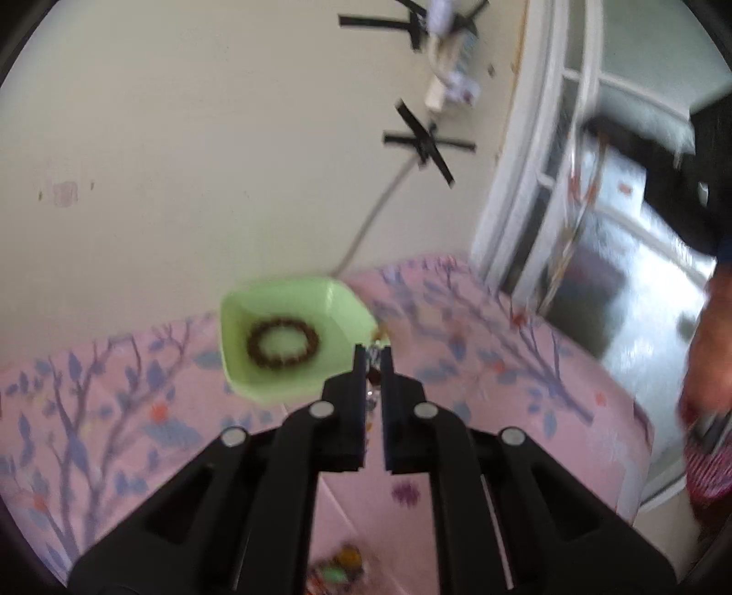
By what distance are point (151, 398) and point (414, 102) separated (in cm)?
51.7

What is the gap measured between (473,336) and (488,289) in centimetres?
18.2

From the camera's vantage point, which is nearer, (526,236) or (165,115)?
(165,115)

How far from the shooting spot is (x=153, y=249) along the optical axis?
25.4 centimetres

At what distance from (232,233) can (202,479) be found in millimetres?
318

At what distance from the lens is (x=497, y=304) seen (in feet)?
1.652

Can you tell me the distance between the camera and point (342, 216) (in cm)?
39.6

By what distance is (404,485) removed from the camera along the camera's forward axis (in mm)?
212

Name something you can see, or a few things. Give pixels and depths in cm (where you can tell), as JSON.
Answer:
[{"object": "green tray", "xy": [341, 300], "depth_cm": 38.0}, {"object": "strand", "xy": [374, 375]}, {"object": "brown beaded bracelet", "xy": [282, 343]}]

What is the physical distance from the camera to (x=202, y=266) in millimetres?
308

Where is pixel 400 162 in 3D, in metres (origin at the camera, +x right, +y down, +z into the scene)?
(0.049, -0.197, 0.402)

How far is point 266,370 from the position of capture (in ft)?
0.966

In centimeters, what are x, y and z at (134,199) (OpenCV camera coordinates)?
(-25.0, -9.6, 21.1)

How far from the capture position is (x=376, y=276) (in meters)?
0.494

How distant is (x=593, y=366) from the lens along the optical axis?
1.236ft

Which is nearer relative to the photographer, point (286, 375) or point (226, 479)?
point (226, 479)

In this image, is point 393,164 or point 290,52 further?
point 393,164

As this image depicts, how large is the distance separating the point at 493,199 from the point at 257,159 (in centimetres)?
51.8
